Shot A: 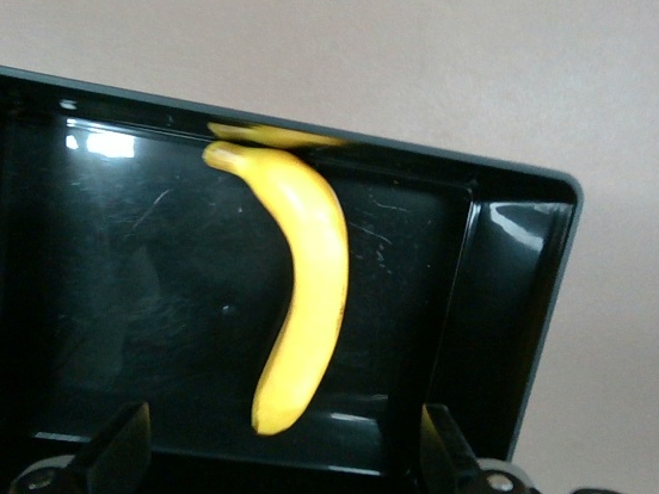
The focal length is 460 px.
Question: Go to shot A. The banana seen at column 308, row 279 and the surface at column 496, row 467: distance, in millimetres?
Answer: Approx. 144 mm

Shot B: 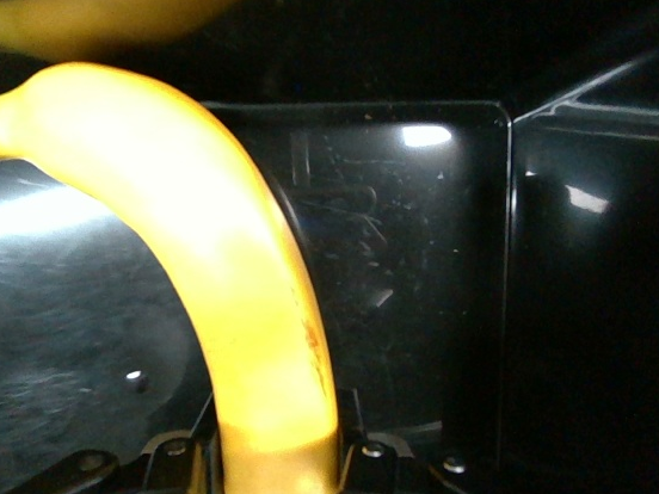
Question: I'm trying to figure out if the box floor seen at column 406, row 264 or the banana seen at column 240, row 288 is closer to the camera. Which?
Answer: The banana

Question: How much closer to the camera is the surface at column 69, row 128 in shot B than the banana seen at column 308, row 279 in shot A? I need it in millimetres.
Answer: 161 mm

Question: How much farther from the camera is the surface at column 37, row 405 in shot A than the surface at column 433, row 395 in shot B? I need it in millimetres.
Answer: 119 mm

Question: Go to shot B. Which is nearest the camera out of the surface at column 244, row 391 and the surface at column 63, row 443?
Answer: The surface at column 244, row 391

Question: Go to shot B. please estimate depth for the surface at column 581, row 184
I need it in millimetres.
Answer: Approx. 145 mm

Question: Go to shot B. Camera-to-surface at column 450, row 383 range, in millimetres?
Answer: Approx. 185 mm

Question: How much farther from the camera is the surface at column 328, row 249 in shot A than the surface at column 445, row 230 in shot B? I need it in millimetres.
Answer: 89 mm

